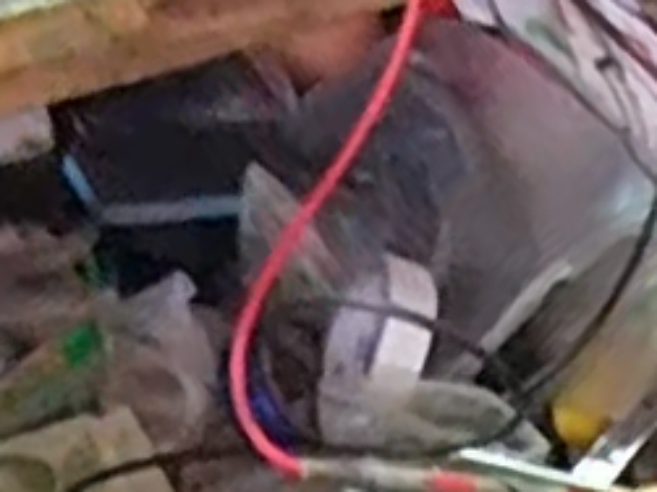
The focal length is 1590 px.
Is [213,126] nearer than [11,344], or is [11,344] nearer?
[11,344]

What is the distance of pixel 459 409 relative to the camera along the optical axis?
1.607ft

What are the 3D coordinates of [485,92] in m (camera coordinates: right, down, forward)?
(0.057, -0.056, 0.579)

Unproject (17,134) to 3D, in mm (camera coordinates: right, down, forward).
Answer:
(-107, -38, 554)

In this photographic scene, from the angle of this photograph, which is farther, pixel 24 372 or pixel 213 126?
pixel 213 126

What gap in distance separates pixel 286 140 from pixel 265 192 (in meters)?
0.049

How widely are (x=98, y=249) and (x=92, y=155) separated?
0.046 metres

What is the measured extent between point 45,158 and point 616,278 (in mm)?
201

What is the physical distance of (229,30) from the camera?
0.500 m

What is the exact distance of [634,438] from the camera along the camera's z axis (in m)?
0.517

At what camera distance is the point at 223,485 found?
509mm

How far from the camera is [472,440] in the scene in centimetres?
49.2

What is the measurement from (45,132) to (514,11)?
17.8 centimetres

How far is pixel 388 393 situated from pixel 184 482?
7.4 centimetres

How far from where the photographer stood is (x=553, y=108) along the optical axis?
559mm

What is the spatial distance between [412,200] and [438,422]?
9.0 cm

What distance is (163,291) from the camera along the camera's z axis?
20.06 inches

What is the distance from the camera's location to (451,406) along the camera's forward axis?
490 millimetres

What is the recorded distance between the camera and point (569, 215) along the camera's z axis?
0.530 metres

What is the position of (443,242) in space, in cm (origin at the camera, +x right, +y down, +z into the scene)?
(3.9, -0.1, 53.6)
